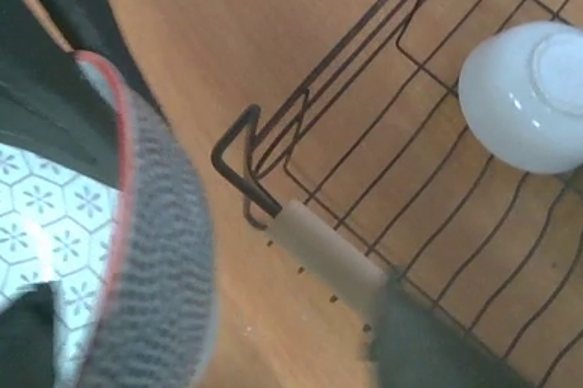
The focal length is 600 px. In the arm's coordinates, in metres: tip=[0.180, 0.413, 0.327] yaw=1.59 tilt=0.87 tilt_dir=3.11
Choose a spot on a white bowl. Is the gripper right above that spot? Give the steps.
White bowl: at (541, 86)
Where the gripper would land: (208, 331)
Offset right in the picture ≈ 0.230 m
Offset up in the picture ≈ 0.167 m
Picture right, in the arm's axes = (cos(yaw), sin(yaw)) = (cos(1.59), sin(1.59)) = (-0.019, 1.000)
Picture up, in the arm's axes = (-sin(yaw), cos(yaw)) = (-1.000, -0.019)
Move = offset right × picture right + offset up × picture up = 0.230 × (-0.019, 1.000) + 0.167 × (-1.000, -0.019) = (-0.171, 0.227) m
Target = tip + move = (0.180, 0.413) + (-0.171, 0.227) = (0.009, 0.640) m
Length of the move = √((-0.171)² + 0.227²) = 0.284 m
Lined up (within 0.02 m)? 0.284 ≥ 0.02, so no
